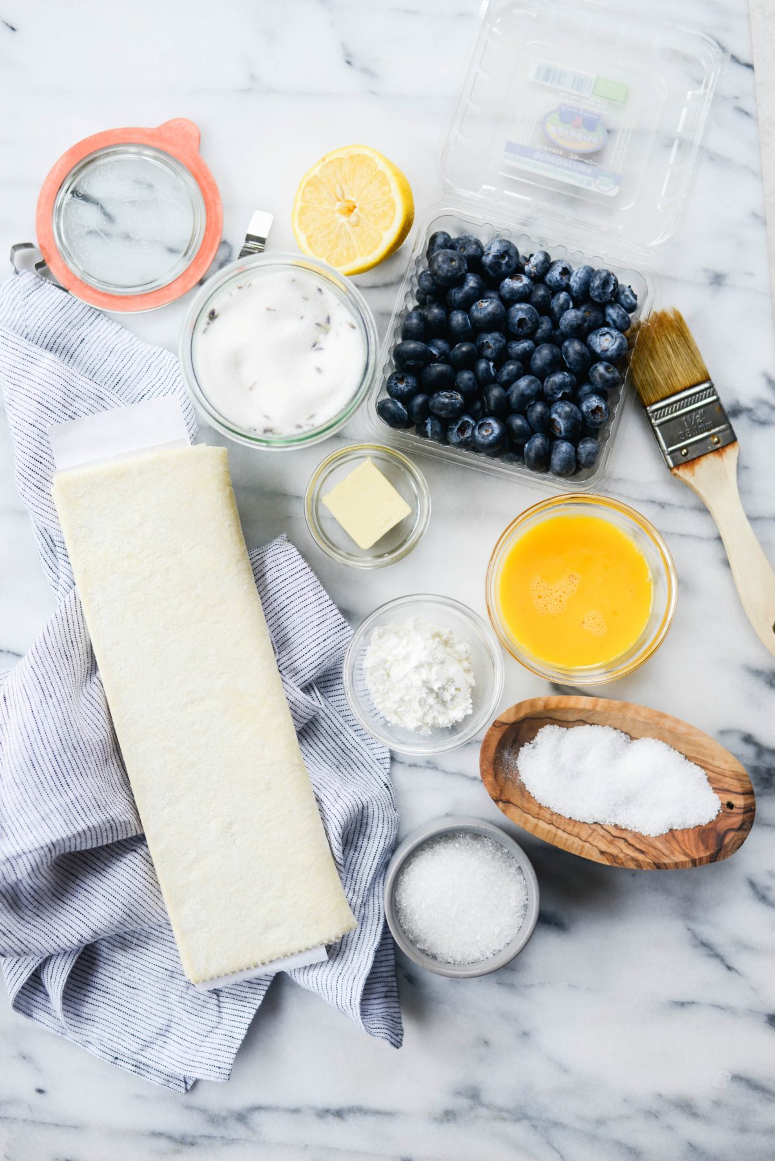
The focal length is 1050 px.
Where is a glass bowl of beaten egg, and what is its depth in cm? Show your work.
Position in the image: (580, 590)
Edges: (501, 536), (661, 641)
Span in the image = sqrt((661 - 501)^2 + (641 - 536)^2) = 191 px
True span: about 9.0 cm
Distance = focal length * true span / span in the image = 1050 * 9.0 / 191 = 49.5 cm
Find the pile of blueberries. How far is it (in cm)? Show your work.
Position in the image: (509, 353)
Edges: (402, 332), (620, 376)
Span in the image = sqrt((620 - 402)^2 + (376 - 332)^2) = 222 px
True span: about 10.2 cm
Distance = focal length * true span / span in the image = 1050 * 10.2 / 222 = 48.2 cm
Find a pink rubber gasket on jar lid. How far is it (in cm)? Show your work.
Position in the image: (179, 150)
Edges: (75, 294), (196, 126)
Span in the image = sqrt((196 - 75)^2 + (294 - 126)^2) = 207 px
True span: about 10.1 cm
Distance = focal length * true span / span in the image = 1050 * 10.1 / 207 = 51.2 cm
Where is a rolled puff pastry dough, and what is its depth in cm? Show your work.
Position in the image: (202, 707)
Edges: (132, 456), (272, 958)
Span in the image = sqrt((272 - 132)^2 + (958 - 456)^2) = 521 px
True span: about 23.8 cm
Distance = focal length * true span / span in the image = 1050 * 23.8 / 521 = 48.0 cm
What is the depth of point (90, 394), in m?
0.496
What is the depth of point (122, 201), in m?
0.516
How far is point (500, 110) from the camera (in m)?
0.512
